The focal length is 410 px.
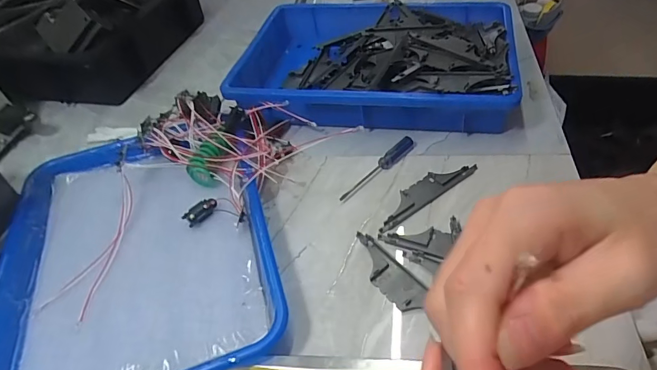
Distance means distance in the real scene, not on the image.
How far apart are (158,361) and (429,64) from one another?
43.2cm

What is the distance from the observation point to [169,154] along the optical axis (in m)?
0.51

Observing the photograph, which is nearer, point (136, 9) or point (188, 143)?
point (188, 143)

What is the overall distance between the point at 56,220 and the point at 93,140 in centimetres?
13.8

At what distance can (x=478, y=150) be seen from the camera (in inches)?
18.90

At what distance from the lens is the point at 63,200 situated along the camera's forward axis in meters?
0.52

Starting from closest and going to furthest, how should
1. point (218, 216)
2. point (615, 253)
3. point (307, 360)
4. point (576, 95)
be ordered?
point (615, 253)
point (307, 360)
point (218, 216)
point (576, 95)

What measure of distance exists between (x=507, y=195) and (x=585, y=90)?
1234mm

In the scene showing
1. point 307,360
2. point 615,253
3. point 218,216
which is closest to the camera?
point 615,253

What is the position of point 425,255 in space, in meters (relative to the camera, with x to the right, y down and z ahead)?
(0.094, 0.068, 0.391)

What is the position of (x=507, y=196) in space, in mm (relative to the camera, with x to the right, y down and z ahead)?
(65, 4, 143)

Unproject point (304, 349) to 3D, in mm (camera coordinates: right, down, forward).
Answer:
(-18, 139, 360)

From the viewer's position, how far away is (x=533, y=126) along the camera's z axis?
0.49m

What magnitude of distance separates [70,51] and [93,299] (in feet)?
1.18

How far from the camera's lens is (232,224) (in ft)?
1.43

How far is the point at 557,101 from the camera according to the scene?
573mm

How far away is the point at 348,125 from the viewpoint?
0.53 m

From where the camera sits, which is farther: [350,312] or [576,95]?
[576,95]

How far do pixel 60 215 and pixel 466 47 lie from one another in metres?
0.52

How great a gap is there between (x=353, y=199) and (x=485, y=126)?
187mm

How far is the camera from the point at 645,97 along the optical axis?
112.5 centimetres

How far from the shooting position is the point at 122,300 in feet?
1.33

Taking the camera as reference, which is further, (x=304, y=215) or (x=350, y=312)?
(x=304, y=215)
